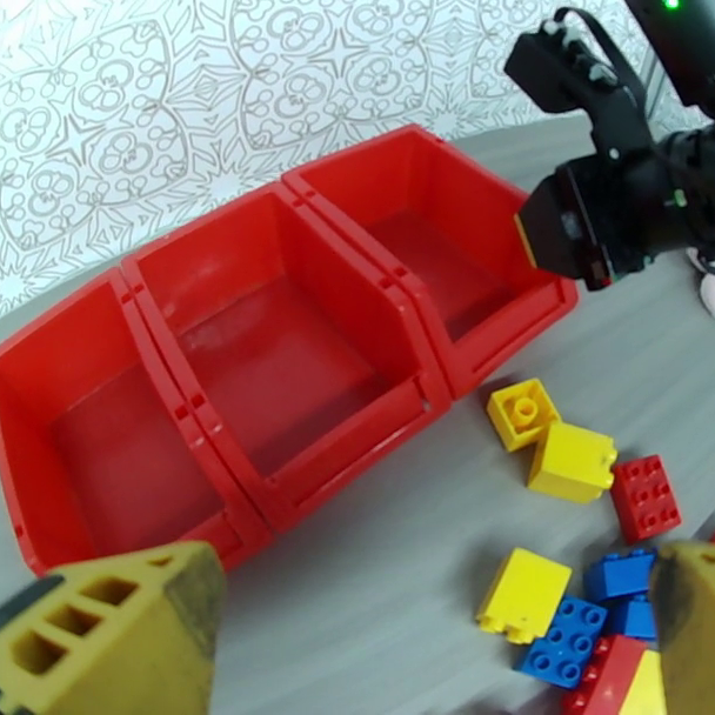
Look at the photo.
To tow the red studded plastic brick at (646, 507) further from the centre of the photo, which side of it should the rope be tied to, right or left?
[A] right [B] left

A

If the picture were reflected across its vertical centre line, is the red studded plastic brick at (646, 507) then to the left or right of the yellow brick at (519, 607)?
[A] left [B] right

A

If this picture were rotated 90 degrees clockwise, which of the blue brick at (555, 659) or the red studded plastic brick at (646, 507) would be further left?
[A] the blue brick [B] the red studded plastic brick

A

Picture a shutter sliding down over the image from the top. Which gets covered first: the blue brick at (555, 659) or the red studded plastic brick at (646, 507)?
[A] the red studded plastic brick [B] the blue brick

A

